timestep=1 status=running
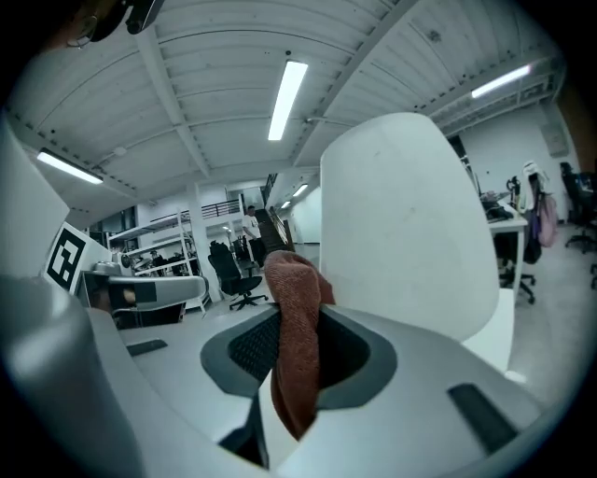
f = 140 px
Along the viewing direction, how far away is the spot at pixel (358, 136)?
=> approximately 10 cm
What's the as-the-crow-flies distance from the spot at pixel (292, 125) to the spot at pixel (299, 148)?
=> approximately 60 cm
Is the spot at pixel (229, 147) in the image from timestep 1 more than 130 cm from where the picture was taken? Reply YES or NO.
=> YES
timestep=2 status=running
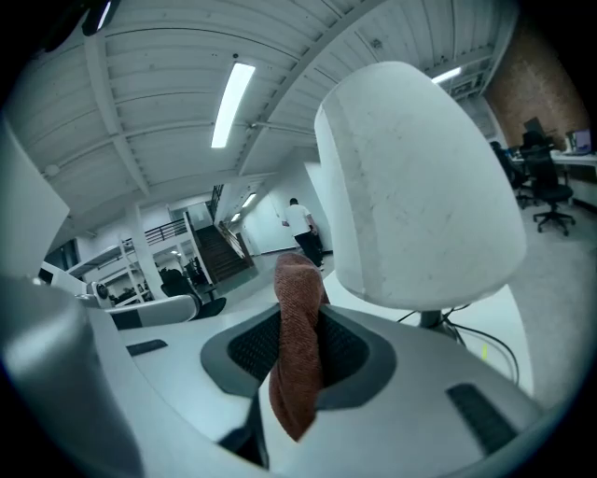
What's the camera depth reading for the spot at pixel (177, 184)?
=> approximately 223 cm
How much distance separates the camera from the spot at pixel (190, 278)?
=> approximately 483 cm
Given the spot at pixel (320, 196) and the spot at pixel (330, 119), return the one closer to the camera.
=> the spot at pixel (330, 119)
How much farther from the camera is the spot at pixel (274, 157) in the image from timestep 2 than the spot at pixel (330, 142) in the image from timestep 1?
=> 43 cm
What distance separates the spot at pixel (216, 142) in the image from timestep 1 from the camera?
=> approximately 198 cm
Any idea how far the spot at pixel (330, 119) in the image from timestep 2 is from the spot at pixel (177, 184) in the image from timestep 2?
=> approximately 341 cm
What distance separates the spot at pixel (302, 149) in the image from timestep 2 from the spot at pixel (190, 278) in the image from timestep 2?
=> approximately 622 cm
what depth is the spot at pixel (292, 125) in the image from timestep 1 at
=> approximately 209 cm
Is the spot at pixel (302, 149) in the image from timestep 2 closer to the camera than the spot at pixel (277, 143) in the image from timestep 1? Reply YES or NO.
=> NO
